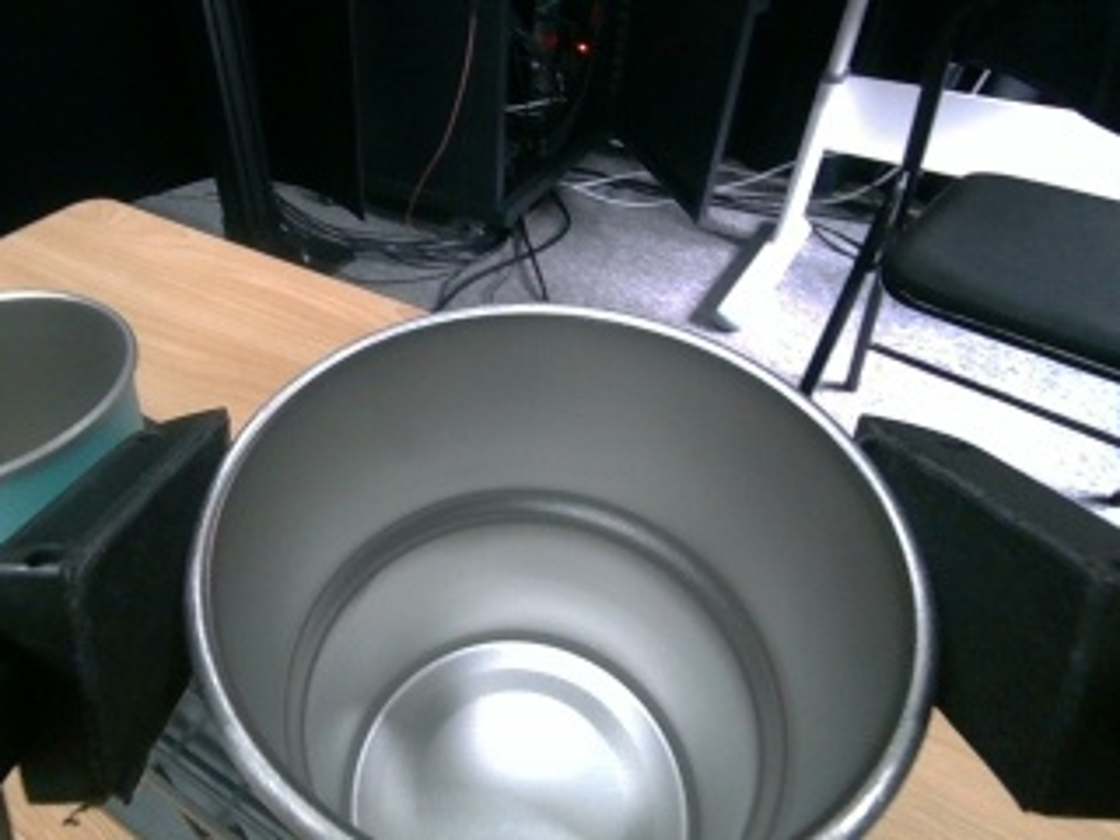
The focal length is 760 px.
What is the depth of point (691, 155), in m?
1.626
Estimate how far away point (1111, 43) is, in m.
0.673
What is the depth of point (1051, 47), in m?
0.712
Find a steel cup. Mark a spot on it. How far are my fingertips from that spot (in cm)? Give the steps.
Where the fingertips would meet: pixel (517, 463), depth ≈ 11.2 cm
Steel cup: pixel (558, 579), depth ≈ 12.0 cm
Ahead = object depth - fingertip depth = 12.0 - 11.2 = 0.8 cm
Right of the fingertips ≈ 0.7 cm
Down from the fingertips ≈ 1.9 cm
Distance = √(ahead² + right² + down²) = √(0.8² + 0.7² + 1.9²) = 2.2 cm
